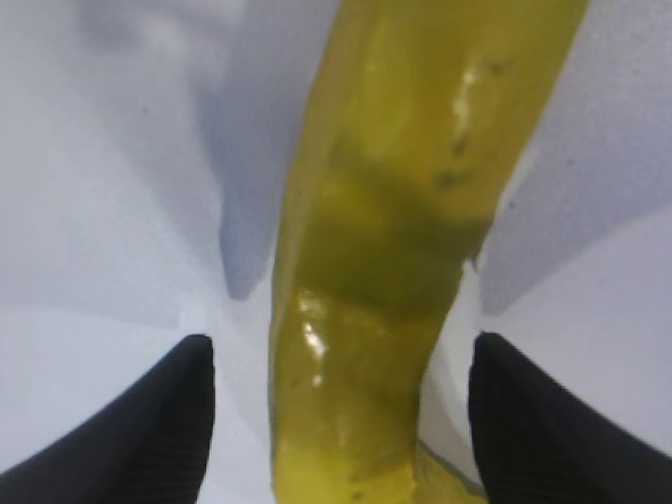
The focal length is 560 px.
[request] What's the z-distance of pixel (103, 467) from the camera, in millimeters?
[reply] Approximately 73 mm.
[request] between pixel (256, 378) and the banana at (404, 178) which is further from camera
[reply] Pixel (256, 378).
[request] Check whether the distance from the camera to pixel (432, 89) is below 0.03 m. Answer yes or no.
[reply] No.
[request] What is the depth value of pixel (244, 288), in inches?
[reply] Approximately 5.0 in.
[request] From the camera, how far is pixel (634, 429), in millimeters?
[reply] Approximately 146 mm.
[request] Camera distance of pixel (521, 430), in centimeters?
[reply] Approximately 9.3 cm.
